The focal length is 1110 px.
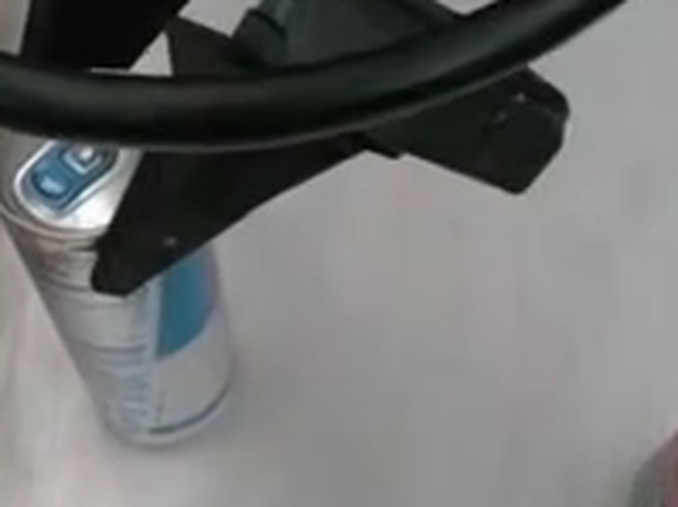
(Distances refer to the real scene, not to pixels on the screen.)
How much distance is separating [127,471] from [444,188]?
163 millimetres

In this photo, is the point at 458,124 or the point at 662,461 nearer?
the point at 458,124

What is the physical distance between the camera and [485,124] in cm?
19.1

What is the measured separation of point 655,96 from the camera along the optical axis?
465 millimetres

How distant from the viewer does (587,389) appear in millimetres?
400

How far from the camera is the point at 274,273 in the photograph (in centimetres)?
41.2

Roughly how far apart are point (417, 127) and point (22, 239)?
0.386 feet

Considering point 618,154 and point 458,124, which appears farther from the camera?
point 618,154

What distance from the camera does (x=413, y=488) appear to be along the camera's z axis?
0.376 meters

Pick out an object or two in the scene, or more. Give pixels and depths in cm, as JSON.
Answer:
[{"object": "slim blue-and-silver can", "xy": [114, 307], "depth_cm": 28.1}]

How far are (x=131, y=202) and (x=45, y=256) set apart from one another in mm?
30

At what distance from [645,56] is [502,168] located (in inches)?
11.67

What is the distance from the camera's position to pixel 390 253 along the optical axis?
0.421m

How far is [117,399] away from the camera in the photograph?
1.102ft

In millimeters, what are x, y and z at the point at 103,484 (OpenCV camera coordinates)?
(-81, 79, 367)

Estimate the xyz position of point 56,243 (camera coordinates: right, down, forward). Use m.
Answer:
(-0.068, -0.003, 0.259)

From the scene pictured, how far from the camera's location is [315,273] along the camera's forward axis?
41.3 cm
